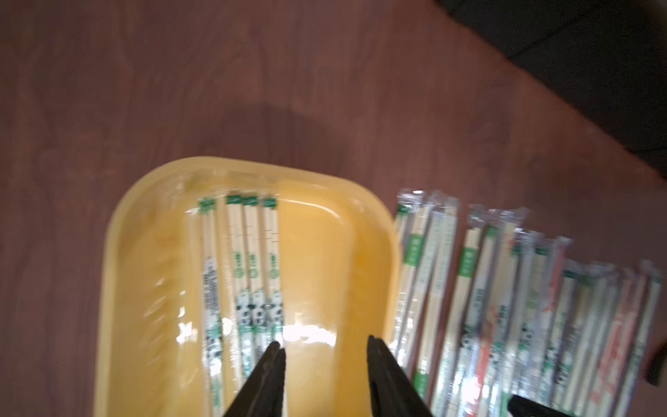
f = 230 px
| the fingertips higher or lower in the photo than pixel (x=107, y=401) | higher |
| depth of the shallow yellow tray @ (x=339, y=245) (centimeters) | 20.1 |
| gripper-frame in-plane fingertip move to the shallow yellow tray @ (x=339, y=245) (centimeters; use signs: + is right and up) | [+0.8, -2.8] |
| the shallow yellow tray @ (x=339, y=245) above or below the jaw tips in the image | above |
